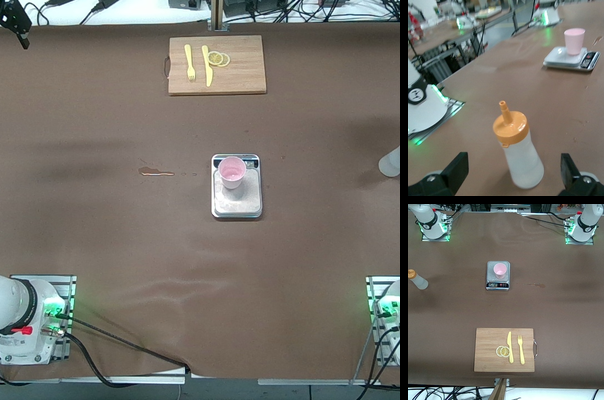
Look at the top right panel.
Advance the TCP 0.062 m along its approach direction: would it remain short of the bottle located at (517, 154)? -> yep
